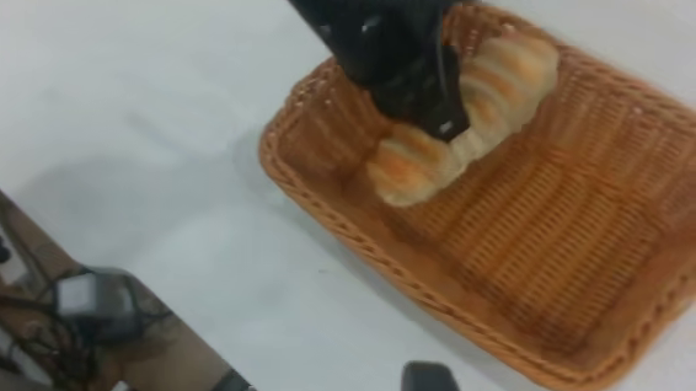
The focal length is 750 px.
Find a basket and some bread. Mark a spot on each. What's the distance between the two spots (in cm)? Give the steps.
Basket: at (555, 256), depth ≈ 55.2 cm
Bread: at (506, 81), depth ≈ 50.7 cm
Gap across the image ≈ 12.9 cm
Depth gap = 55.2 - 50.7 = 4.5 cm
Distance = sqrt(gap across the image^2 + depth gap^2) = sqrt(12.9^2 + 4.5^2) = 13.7 cm
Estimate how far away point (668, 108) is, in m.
0.500
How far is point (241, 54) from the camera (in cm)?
72.2
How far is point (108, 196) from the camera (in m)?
0.697
